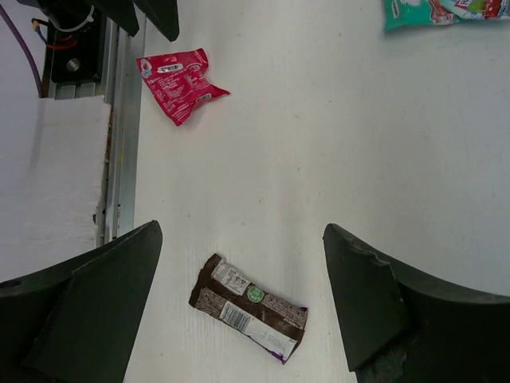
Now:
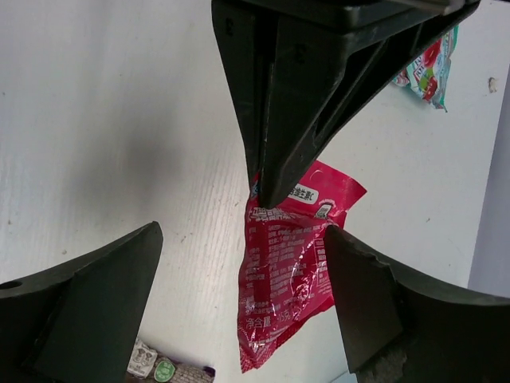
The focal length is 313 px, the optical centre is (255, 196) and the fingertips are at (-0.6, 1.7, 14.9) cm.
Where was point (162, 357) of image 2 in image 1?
[254, 285]
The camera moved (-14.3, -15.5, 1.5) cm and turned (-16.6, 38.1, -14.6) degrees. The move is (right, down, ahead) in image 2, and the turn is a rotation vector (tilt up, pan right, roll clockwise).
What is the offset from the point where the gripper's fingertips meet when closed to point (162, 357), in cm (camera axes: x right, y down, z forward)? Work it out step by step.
In image 1: (254, 285)
Lens distortion: small
With the camera's turn undone = (254, 285) rotated by (16.6, -38.1, 14.6) degrees = (-4, 165)
Shift in y = 165 - 357 = -192 px
Pixels from centre = 165 - 196 = -31 px
Depth = (focal length * move down - pixels from centre * move ahead) / shift = (313 * (-15.5) - (-31) * 1.5) / (-192) = (-4851.5 - (-46.5)) / (-192) = -4805 / (-192) = 25.0 cm
Right of the camera ~ -7.5 cm
Down from the camera ~ 13.0 cm
Offset = (right, down, depth) - fingertips = (-7.5, 13.0, 25.0) - (-0.6, 1.7, 14.9) = (-6.9, 11.3, 10.1) cm
Is that point where the fingertips would close? no
